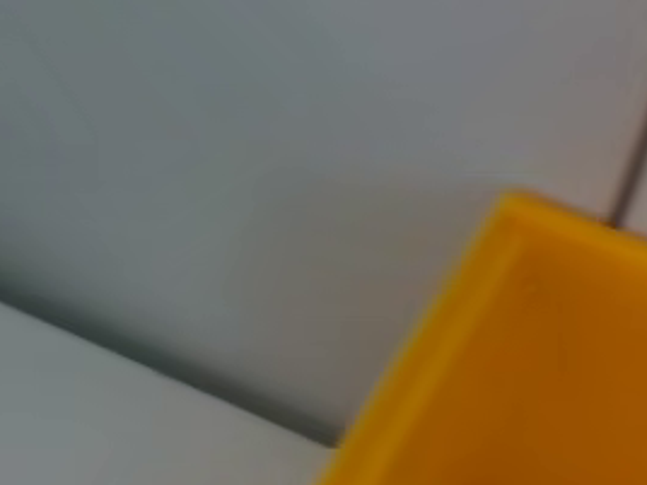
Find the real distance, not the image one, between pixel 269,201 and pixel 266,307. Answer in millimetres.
About 43 mm.

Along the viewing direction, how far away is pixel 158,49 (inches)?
I'd estimate 15.6 in.

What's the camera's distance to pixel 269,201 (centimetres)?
41.3 cm.

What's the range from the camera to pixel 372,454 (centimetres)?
Pixel 372,454 sits about 31.0 cm away.

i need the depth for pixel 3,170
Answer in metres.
Somewhere near 0.458 m.

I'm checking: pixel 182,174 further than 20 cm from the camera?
yes

